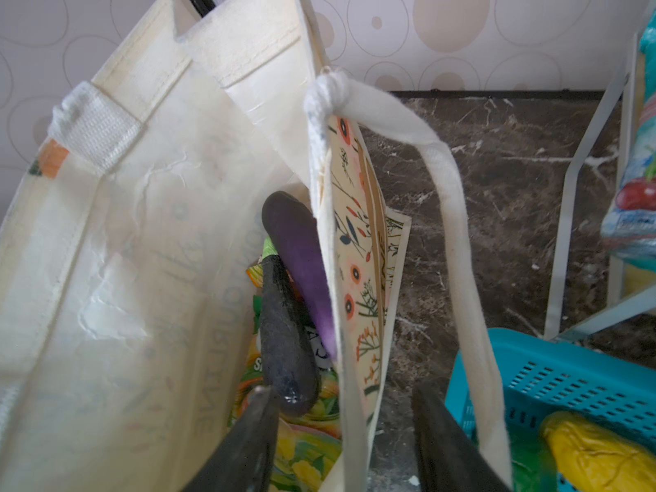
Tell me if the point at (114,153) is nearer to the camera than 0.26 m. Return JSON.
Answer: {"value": true}
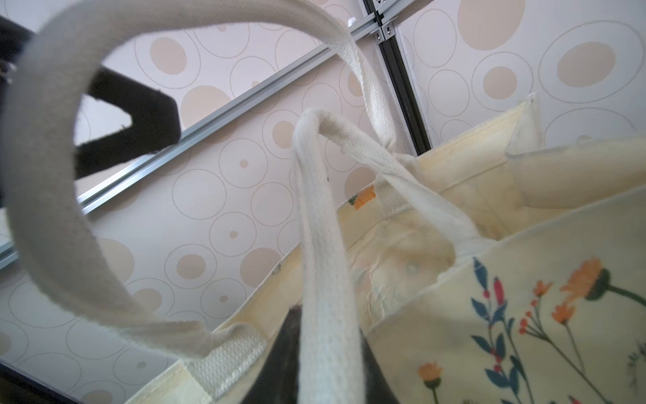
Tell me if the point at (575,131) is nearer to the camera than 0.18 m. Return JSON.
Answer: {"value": false}
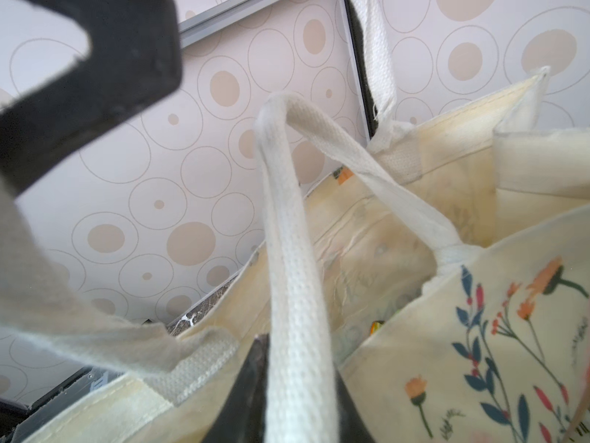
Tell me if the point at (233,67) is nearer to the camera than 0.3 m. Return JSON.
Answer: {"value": false}
